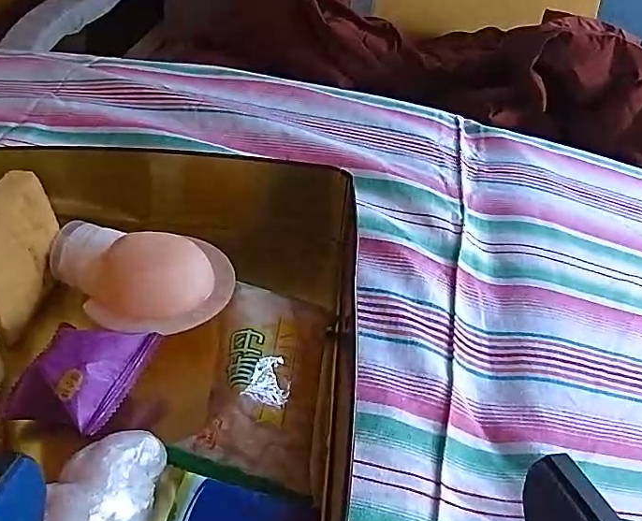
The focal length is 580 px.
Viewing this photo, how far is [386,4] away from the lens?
90.1 centimetres

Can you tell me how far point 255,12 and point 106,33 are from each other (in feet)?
1.426

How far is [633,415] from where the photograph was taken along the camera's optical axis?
27.2 cm

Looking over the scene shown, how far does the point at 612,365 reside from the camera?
297 mm

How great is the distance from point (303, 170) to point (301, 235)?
1.68 inches

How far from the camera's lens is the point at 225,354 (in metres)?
0.239

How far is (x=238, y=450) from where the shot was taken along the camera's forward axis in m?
0.211

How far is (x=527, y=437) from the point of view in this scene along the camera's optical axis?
0.848 feet

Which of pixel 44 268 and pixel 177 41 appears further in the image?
pixel 177 41

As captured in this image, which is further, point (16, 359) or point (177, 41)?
point (177, 41)

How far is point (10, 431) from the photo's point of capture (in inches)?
8.23

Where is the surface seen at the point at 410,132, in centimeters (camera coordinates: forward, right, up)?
(44.3, 7.1, 10.1)

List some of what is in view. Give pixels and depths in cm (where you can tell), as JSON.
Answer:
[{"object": "gold tin tray", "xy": [344, 289]}, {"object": "maroon jacket", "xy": [569, 83], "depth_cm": 59.8}]

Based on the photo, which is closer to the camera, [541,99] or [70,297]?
[70,297]

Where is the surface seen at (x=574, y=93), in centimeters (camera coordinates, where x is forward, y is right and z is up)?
(60.3, 29.4, 19.5)

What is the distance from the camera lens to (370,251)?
1.101ft

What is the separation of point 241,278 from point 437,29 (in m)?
0.761

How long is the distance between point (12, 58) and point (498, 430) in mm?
554
